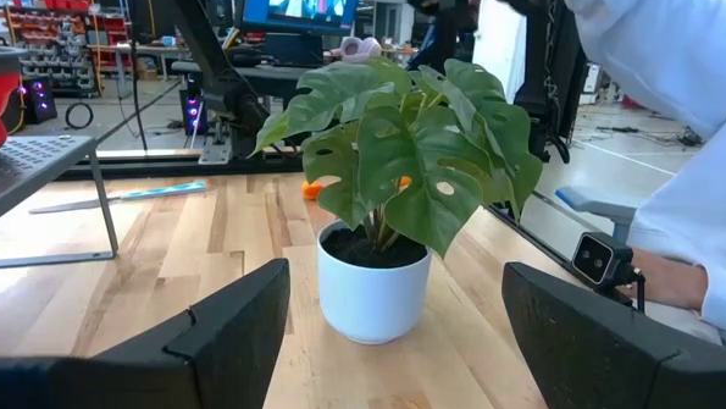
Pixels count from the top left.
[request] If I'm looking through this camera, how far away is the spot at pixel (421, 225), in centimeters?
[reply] The spot at pixel (421, 225) sits about 25.6 cm away.
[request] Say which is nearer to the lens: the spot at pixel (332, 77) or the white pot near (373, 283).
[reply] The spot at pixel (332, 77), by the look of it.
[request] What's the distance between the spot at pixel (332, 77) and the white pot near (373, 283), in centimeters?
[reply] About 14.7 cm apart.
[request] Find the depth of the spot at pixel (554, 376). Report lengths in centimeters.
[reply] Roughly 8.1 cm from the viewpoint.
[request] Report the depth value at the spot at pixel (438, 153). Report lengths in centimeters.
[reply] 24.3 cm from the camera.
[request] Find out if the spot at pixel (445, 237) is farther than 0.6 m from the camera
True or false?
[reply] False.
